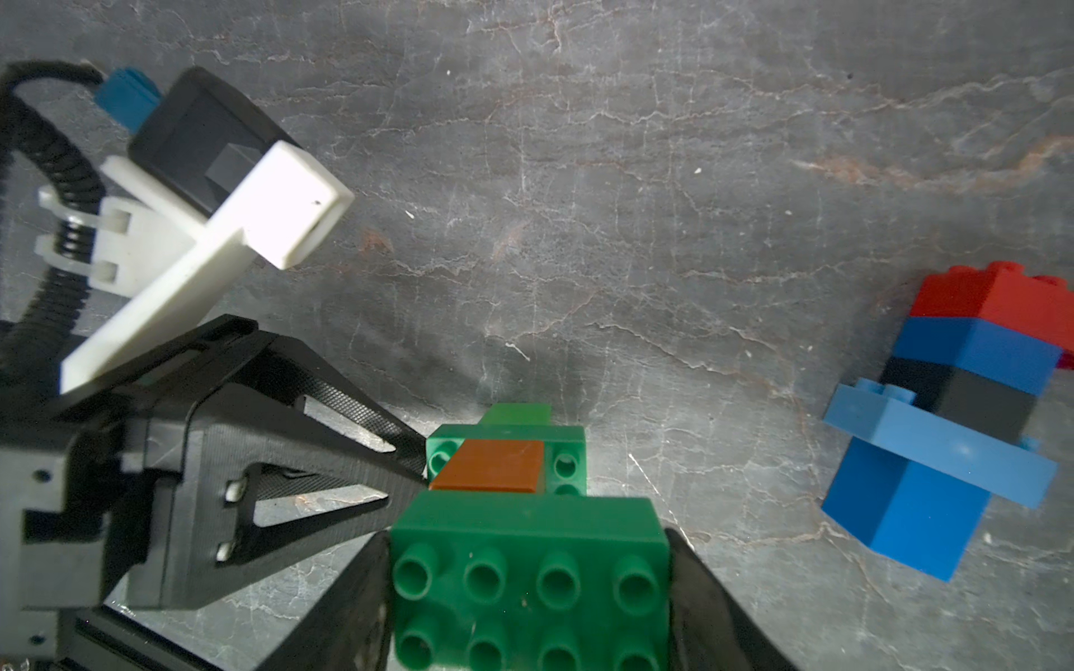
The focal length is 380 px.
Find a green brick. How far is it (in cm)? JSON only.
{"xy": [531, 581], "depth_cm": 8.3}
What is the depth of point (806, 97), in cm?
17.7
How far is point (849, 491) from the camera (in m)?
0.174
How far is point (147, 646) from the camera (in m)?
0.242
